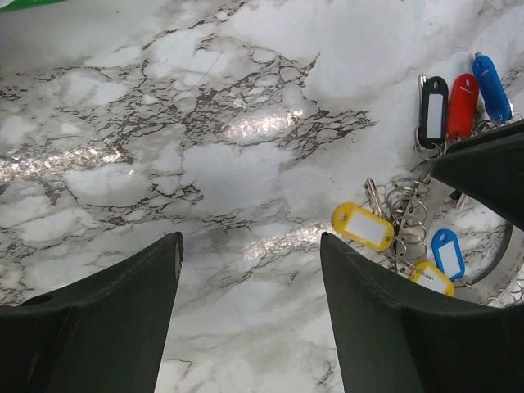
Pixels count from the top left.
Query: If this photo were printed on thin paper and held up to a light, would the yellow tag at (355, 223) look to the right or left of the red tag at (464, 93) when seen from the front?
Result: left
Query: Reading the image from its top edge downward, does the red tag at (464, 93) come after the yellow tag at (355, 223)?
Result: no
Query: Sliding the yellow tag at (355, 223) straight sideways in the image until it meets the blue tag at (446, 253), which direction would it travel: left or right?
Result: right
